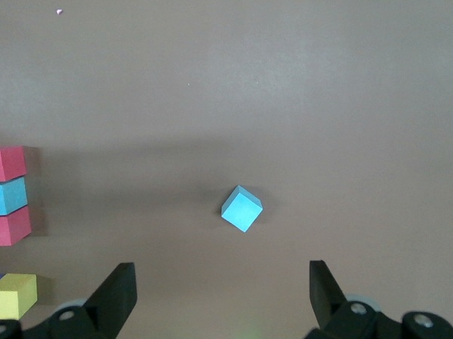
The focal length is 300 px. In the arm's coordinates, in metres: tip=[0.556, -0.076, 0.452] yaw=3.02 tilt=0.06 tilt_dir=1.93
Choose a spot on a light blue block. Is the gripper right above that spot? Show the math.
Light blue block: pixel (242, 207)
Where the gripper would land: (229, 149)
Error right in the picture ≈ 0.023 m
Error up in the picture ≈ -0.107 m
Picture right, in the arm's axes = (cos(yaw), sin(yaw)) = (cos(3.02), sin(3.02)) = (-0.993, 0.121)
Picture up, in the arm's axes = (-sin(yaw), cos(yaw)) = (-0.121, -0.993)
Move = error right · picture right + error up · picture up = 0.023 · (-0.993, 0.121) + (-0.107) · (-0.121, -0.993) = (-0.010, 0.109) m
New position = tip + move = (0.556, -0.076) + (-0.010, 0.109) = (0.546, 0.033) m
Distance to move = √((-0.010)² + 0.109²) = 0.109 m
Lined up (within 0.02 m)? 0.109 ≥ 0.02, so no
